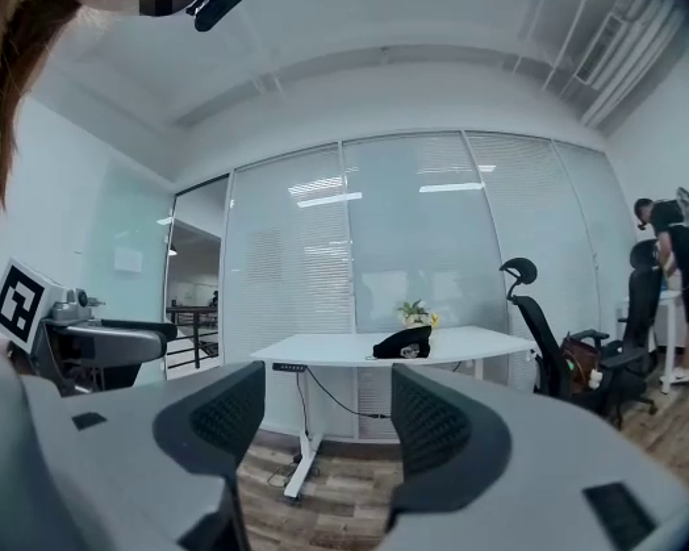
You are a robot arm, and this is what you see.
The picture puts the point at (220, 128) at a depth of 6.1 ft.
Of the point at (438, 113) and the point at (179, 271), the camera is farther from the point at (179, 271).
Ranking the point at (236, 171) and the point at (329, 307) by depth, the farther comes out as the point at (236, 171).
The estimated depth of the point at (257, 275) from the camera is 4.9 ft.
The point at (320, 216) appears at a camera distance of 4.9 ft.
